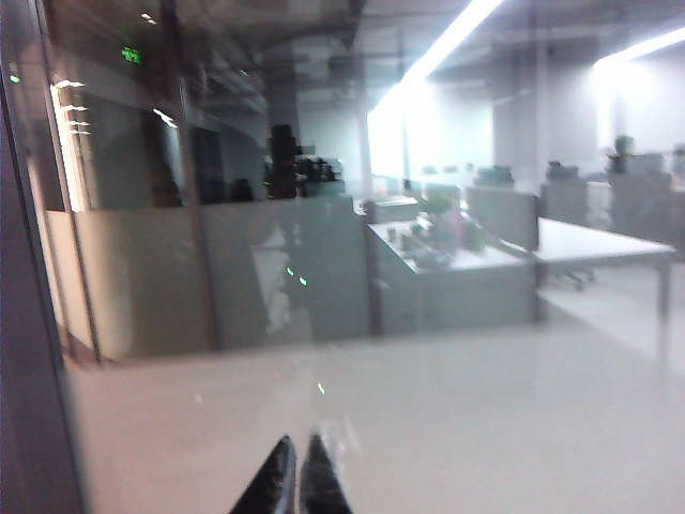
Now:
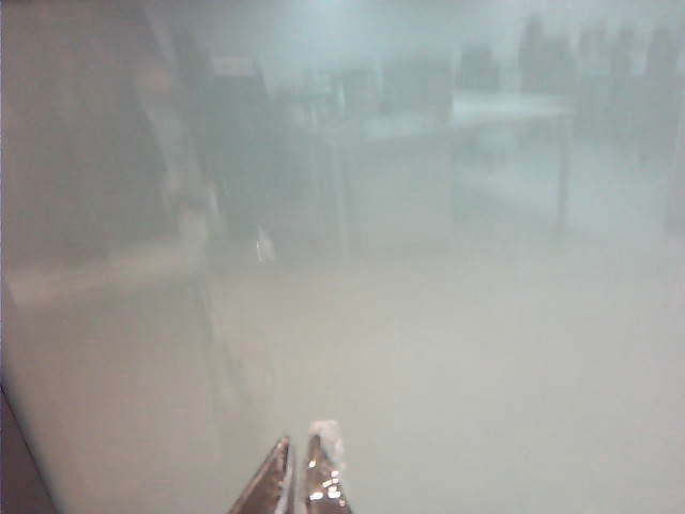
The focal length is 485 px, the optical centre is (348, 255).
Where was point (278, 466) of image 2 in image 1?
on the gripper
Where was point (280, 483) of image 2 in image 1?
on the gripper
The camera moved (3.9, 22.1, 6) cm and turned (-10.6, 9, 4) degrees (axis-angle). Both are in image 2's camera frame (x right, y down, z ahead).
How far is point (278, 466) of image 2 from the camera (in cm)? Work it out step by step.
Same point in image 1: it moves with the camera, so can't triangulate
Depth by eye ≈ 8.5 cm
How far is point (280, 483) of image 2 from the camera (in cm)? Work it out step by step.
Same point in image 1: it moves with the camera, so can't triangulate
Depth by eye ≈ 8.2 cm
